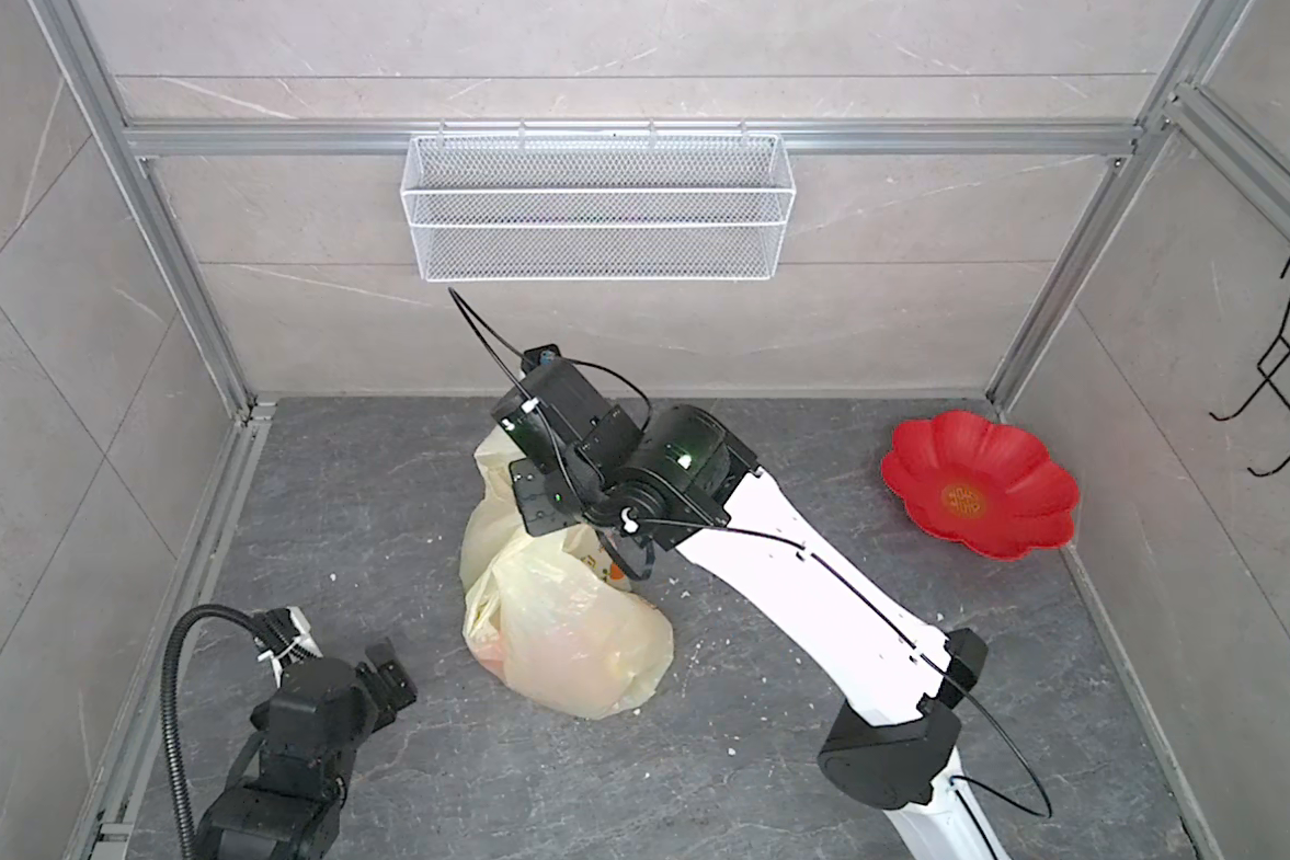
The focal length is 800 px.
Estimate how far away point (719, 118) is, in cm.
92.8
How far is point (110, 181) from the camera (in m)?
0.943
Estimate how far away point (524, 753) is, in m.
0.888
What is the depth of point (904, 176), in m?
0.989
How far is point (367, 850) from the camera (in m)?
0.821
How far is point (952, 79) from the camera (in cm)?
89.6
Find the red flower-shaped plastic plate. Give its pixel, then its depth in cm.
(988, 486), 112.3 cm
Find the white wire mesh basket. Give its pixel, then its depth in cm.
(720, 216), 89.8 cm
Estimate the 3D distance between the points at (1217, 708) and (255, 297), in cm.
127.7
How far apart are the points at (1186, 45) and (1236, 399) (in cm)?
38.4
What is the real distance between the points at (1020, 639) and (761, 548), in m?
0.662
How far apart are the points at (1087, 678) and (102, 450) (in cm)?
118.7
